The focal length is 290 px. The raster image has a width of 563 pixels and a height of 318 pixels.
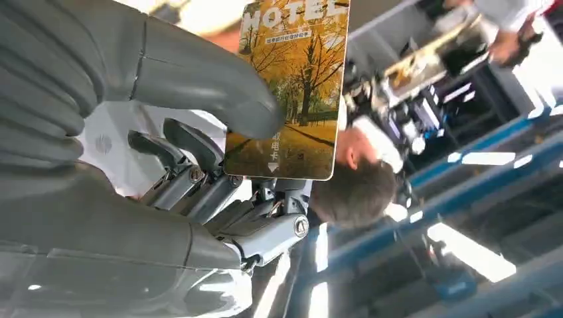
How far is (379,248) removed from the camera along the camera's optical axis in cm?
345.1

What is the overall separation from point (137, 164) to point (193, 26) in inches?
40.22

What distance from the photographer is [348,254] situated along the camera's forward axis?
347.0 centimetres

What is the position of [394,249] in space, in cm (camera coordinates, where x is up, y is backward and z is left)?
(-107.1, -345.9, -135.2)

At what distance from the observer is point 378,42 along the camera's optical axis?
2550mm

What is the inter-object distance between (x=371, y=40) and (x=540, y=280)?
218.6 centimetres

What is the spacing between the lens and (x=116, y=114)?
1469mm

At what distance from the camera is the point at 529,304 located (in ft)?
6.329

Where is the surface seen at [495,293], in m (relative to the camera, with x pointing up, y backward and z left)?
(-0.910, -1.943, -1.459)

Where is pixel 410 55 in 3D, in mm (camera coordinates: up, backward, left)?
(910, -2448, -1102)

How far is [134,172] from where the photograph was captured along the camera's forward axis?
1.412 m

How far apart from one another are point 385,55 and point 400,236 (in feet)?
6.920

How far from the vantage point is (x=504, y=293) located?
6.342 ft

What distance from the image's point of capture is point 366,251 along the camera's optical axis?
3456 millimetres

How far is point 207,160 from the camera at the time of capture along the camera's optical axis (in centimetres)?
15.0
